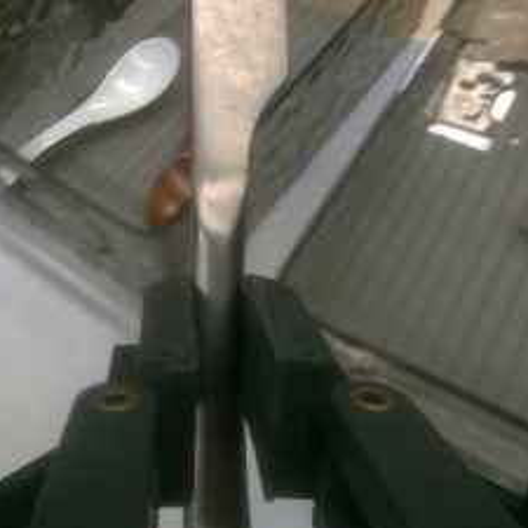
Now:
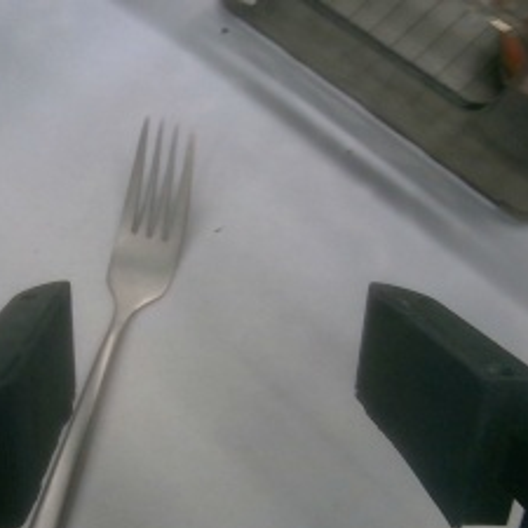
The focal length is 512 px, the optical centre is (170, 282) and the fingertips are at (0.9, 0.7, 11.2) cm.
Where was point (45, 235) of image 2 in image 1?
out of view
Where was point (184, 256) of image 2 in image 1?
out of view
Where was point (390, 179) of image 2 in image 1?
[94, 298]
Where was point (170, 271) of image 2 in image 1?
out of view
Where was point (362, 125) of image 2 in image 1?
[76, 263]
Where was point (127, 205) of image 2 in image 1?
out of view
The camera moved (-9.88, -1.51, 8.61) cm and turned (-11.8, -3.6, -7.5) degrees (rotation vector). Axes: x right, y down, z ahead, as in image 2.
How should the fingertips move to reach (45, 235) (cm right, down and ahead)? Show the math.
Same point in image 1: out of view, so can't triangulate
Depth ≈ 19.1 cm
Right of the camera = (x - centre x) × depth / focal length = (45 - 170) × 19.1 / 512 = -4.7 cm
Down from the camera = (y - centre y) × depth / focal length = (235 - 282) × 19.1 / 512 = -1.8 cm
Offset = (right, down, depth) - fingertips = (-4.7, -1.8, 19.1) - (0.9, 0.7, 11.2) = (-5.6, -2.5, 7.9) cm
Between the fingers? no
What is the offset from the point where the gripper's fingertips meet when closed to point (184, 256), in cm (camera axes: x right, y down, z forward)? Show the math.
Same point in image 1: out of view, so can't triangulate
Depth ≈ 18.1 cm
Right of the camera = (x - centre x) × depth / focal length = (184 - 170) × 18.1 / 512 = 0.5 cm
Down from the camera = (y - centre y) × depth / focal length = (256 - 282) × 18.1 / 512 = -0.9 cm
Offset = (right, down, depth) - fingertips = (0.5, -0.9, 18.1) - (0.9, 0.7, 11.2) = (-0.4, -1.6, 6.9) cm
Between the fingers? no
